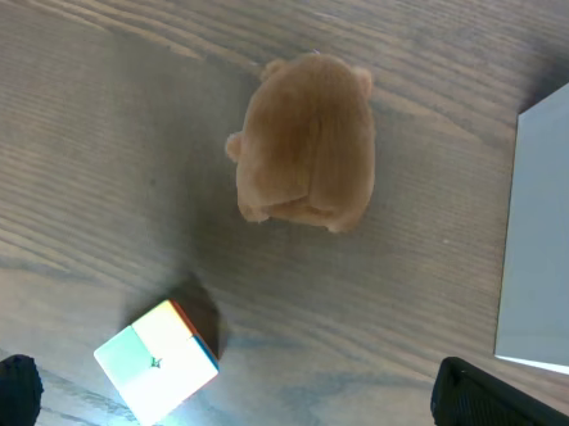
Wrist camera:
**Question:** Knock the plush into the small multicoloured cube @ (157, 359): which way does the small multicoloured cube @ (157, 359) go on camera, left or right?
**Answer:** Left

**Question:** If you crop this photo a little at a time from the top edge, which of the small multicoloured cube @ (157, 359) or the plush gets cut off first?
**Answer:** The plush

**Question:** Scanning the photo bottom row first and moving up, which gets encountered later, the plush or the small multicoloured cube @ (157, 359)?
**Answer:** The plush

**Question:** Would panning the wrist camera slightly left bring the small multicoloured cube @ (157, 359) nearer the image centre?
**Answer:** Yes

